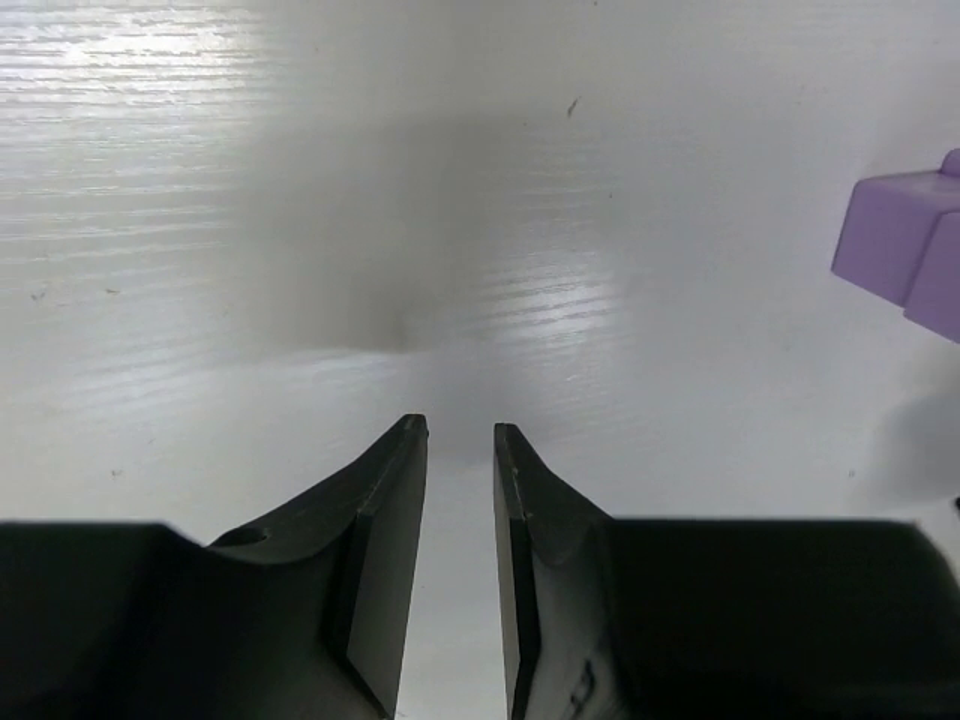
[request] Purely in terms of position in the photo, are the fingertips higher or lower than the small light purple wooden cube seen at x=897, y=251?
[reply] In the photo, the fingertips appear lower than the small light purple wooden cube seen at x=897, y=251.
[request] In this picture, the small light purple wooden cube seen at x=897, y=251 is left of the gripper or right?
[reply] It's right for the small light purple wooden cube seen at x=897, y=251.
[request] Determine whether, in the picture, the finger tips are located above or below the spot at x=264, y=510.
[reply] In the picture, the finger tips are above the spot at x=264, y=510.
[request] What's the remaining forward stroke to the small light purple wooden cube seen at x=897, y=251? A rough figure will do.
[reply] 2 in from the fingertips.
